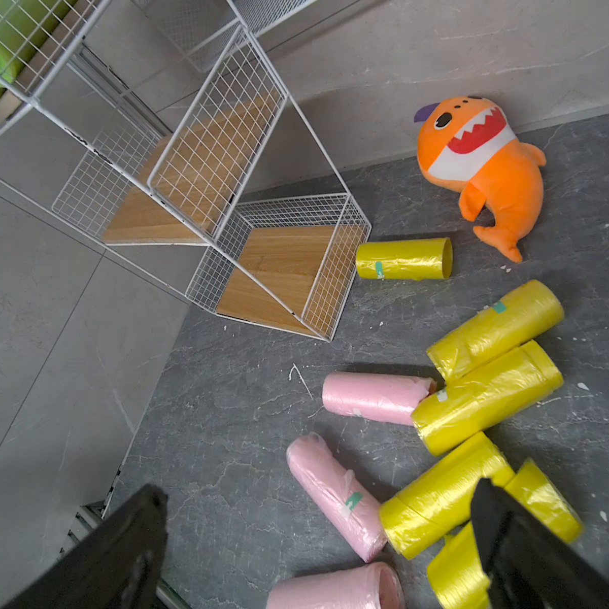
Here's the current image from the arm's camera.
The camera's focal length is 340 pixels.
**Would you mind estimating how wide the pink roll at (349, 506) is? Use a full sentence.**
A grasp on the pink roll at (349, 506) requires a jaw opening of about 50 mm.

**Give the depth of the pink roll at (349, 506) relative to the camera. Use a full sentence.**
Seen from the camera, the pink roll at (349, 506) lies at a depth of 363 mm.

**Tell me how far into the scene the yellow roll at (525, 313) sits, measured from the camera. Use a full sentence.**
The yellow roll at (525, 313) sits 350 mm from the camera.

